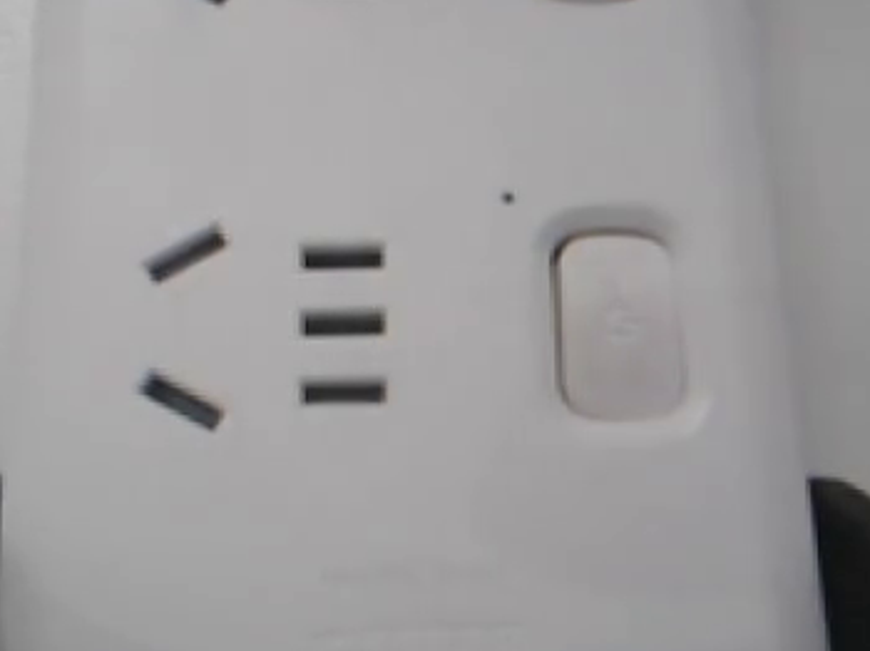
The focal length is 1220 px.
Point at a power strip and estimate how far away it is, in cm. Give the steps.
Pixel: (411, 617)
Edge pixels: (23, 345), (781, 345)
Size in the image = 781 - 23 = 758 px
Actual size ≈ 6.6 cm
Depth = focal length · actual size / size in the image = 1220 · 6.6 / 758 = 10.6 cm
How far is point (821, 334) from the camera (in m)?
0.145
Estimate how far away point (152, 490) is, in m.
0.100
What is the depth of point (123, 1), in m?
0.113
